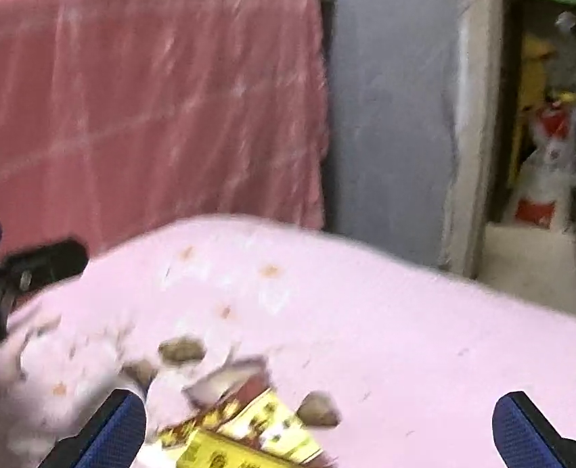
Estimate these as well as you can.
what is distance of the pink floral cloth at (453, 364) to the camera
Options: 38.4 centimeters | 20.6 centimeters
20.6 centimeters
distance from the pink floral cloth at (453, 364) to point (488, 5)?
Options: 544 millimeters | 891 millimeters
544 millimeters
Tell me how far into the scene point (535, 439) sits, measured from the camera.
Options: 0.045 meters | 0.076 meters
0.076 meters
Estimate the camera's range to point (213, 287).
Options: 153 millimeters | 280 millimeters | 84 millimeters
280 millimeters
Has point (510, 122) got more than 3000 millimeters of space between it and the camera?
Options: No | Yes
No
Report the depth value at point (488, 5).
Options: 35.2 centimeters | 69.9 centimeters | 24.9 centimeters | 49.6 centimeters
49.6 centimeters
